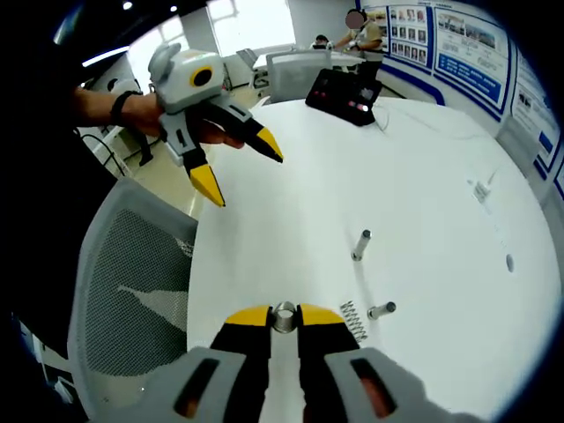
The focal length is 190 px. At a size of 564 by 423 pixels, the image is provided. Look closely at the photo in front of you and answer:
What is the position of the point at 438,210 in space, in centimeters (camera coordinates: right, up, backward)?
(26.7, 1.5, -24.2)

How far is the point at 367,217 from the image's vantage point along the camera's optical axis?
0.259 m

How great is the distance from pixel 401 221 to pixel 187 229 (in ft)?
1.155

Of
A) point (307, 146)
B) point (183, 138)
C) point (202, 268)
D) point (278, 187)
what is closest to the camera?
point (183, 138)

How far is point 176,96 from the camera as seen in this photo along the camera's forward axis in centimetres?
13.5

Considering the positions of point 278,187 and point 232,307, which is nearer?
point 232,307

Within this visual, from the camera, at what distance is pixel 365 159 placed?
1.090 feet

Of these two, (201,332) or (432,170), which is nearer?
(201,332)

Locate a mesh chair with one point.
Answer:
(133, 282)

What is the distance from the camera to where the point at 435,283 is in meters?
0.182

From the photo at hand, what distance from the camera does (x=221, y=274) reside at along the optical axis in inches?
9.52

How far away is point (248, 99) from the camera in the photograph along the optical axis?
2710 mm

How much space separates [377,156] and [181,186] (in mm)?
1834

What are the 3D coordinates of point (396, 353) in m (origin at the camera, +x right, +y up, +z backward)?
(0.132, -0.161, -0.147)

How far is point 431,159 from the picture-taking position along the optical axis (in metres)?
0.313

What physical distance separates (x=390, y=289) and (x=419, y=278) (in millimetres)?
49

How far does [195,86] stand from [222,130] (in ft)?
0.284

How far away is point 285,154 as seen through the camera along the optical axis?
1.213 ft
